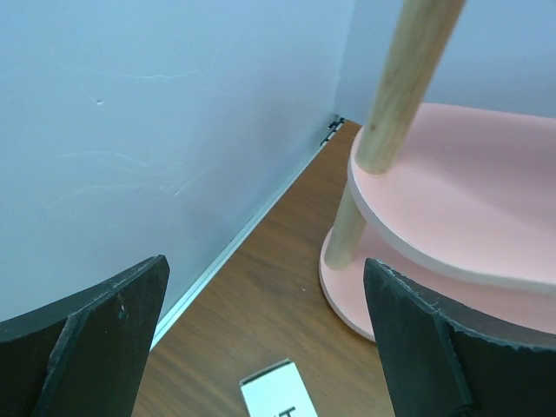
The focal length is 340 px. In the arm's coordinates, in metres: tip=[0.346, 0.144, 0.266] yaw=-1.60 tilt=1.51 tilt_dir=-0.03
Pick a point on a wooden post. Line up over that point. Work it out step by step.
Wooden post: pixel (426, 21)
Spot straight below the gripper: (263, 378)
Error right in the image ≈ 0.079 m
Error up in the image ≈ 0.110 m
Image right, in the arm's axes = (cos(yaw), sin(yaw)) = (cos(-1.60), sin(-1.60)) = (-0.029, -1.000)
Image up, in the arm's axes = (-sin(yaw), cos(yaw)) = (1.000, -0.029)
Move = error right · image right + error up · image up = 0.079 · (-0.029, -1.000) + 0.110 · (1.000, -0.029) = (0.108, -0.082) m
Goal = tip + move = (0.346, 0.144) + (0.108, -0.082) = (0.454, 0.062) m
Distance to move = √(0.108² + (-0.082)²) = 0.136 m
Already lined up (within 0.02 m)? 0.136 ≥ 0.02, so no
